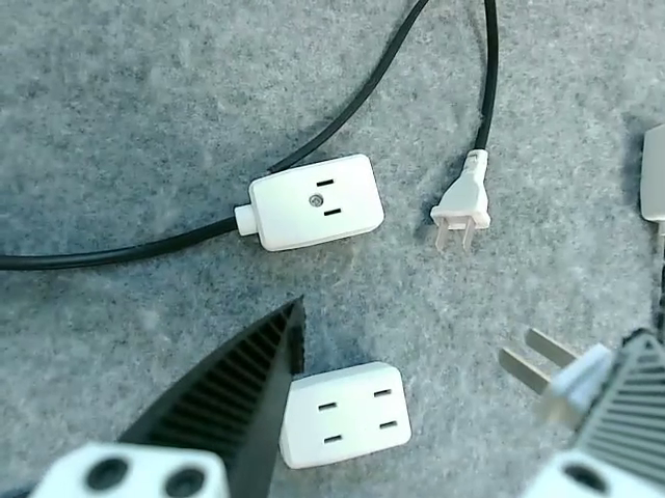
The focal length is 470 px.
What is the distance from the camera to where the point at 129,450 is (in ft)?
0.25

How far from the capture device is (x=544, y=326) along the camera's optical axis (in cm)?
18.5

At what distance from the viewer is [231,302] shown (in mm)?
196

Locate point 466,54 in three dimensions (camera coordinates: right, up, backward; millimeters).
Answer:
(61, 90, -216)

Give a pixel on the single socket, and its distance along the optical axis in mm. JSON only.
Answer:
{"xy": [317, 202], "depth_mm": 182}

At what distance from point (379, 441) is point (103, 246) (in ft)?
0.46

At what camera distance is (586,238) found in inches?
7.54

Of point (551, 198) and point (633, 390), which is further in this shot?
point (551, 198)

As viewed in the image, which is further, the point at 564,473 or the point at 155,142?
the point at 155,142

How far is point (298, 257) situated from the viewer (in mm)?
197

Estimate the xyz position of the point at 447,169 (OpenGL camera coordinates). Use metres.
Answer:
(0.050, 0.035, -0.203)

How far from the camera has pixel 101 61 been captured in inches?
8.79

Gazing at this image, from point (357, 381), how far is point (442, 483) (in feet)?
0.17

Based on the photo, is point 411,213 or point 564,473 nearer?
point 564,473

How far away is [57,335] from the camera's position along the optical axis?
20.0 cm

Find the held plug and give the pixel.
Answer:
(570,387)

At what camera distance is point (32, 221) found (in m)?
0.21

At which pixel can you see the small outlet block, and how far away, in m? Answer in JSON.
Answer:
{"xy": [343, 416], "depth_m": 0.166}

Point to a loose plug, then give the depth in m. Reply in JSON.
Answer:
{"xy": [462, 202], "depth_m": 0.193}

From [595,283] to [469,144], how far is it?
7.7cm

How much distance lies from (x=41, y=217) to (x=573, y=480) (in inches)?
8.76
